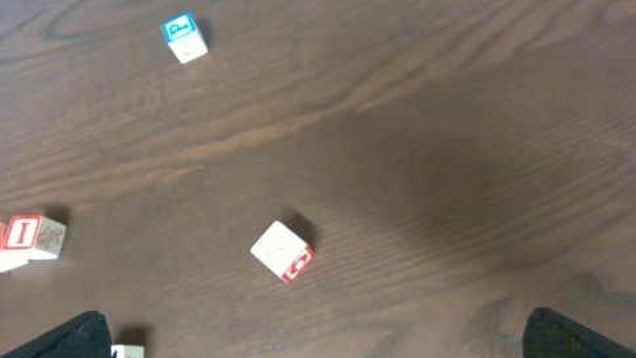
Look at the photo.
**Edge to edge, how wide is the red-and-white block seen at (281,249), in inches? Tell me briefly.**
I'd say 1.5 inches.

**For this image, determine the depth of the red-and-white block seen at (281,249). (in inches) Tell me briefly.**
It's about 11.8 inches away.

